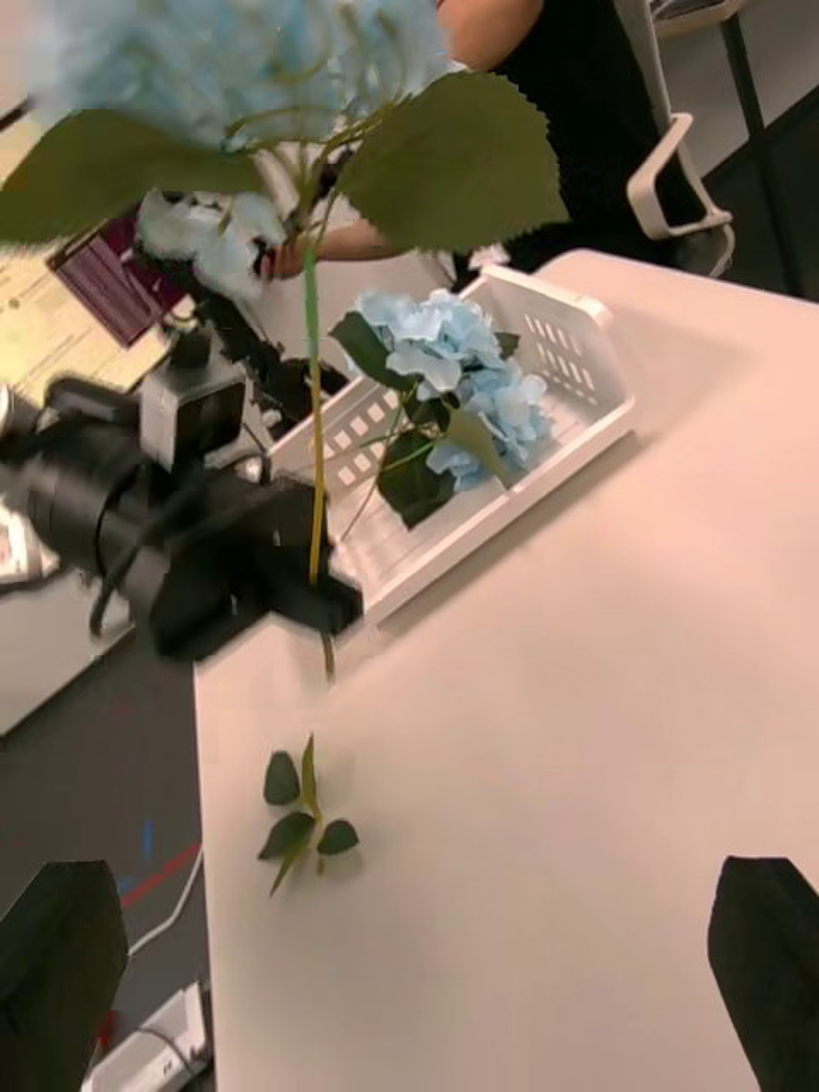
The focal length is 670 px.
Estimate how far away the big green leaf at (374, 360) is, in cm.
58.8
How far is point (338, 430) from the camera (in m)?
0.794
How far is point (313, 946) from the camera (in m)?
0.467
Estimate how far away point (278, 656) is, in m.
0.717
